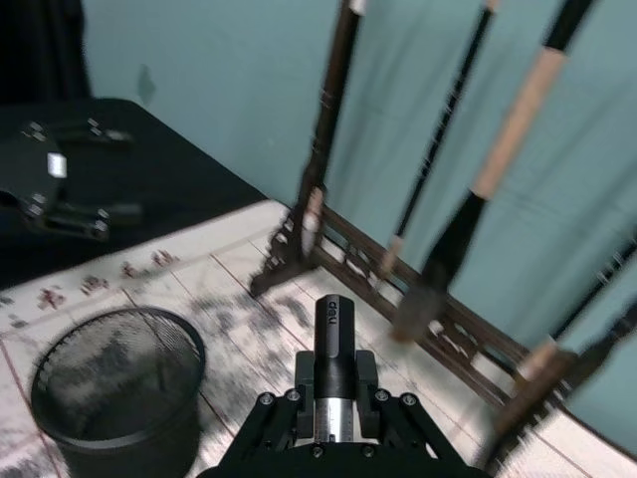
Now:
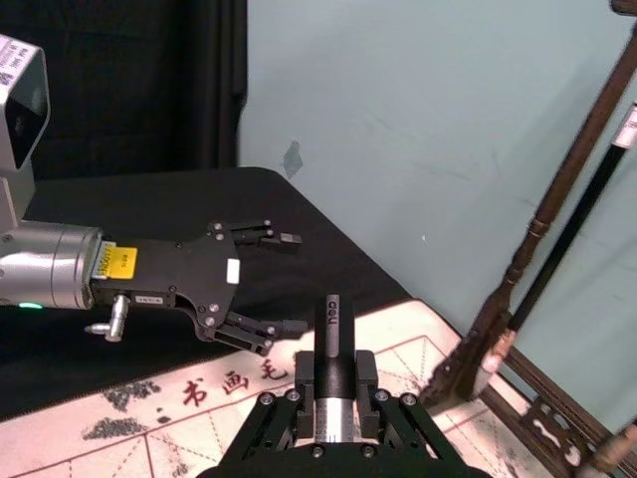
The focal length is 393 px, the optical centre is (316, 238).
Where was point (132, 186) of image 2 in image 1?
out of view
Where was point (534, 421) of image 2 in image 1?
[348, 263]
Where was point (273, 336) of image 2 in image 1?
[108, 219]
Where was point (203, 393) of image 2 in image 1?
[61, 298]
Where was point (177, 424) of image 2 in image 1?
[35, 326]
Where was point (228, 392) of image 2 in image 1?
[88, 294]
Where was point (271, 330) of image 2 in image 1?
[103, 213]
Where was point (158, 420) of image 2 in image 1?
[14, 326]
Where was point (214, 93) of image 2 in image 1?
[41, 13]
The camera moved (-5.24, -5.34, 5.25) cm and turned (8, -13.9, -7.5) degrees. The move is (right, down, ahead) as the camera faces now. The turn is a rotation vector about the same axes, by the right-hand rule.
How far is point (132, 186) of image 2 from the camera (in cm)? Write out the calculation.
In image 1: out of view, so can't triangulate
Depth ≈ 63.3 cm
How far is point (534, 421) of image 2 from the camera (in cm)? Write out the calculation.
In image 1: (348, 263)
Lens distortion: small
Without the rotation = (348, 263) rotated by (-8, 13.9, 7.5) degrees = (442, 333)
Shift in x = 442 - 534 = -92 px
Pixels from centre = 442 - 316 = 126 px
Depth = (focal length * move right - pixels from centre * move ahead) / shift = (393 * (-5.24) - 126 * 5.25) / (-92) = (-2059.32 - 661.5) / (-92) = -2720.82 / (-92) = 29.6 cm
